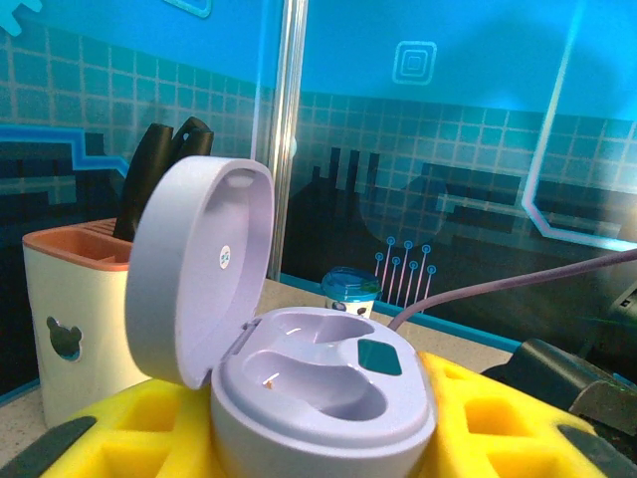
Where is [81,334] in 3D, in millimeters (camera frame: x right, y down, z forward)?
(-208, 84, 337)

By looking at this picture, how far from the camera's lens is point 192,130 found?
0.36 metres

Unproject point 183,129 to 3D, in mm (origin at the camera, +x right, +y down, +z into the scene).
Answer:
(-129, -104, 370)

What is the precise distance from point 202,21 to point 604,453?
702mm

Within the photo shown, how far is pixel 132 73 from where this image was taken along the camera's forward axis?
51.8 centimetres

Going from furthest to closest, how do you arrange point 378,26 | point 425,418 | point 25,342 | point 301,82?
point 301,82, point 378,26, point 25,342, point 425,418

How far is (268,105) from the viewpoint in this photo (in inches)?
31.90

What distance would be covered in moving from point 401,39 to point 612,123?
1.262 ft

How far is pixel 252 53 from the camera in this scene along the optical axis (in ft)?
2.39

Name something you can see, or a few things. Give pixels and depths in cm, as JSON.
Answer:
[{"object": "open lilac charging case", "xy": [318, 383], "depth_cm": 6.9}]

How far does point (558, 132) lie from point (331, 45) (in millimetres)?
454

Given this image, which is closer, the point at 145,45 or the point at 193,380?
the point at 193,380

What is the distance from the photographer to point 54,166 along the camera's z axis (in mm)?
454

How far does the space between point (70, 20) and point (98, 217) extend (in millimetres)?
235

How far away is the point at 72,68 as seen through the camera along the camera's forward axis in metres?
0.45

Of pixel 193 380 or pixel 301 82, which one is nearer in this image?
pixel 193 380

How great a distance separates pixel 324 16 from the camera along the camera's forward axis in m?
0.78

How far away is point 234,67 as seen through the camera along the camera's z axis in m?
0.69
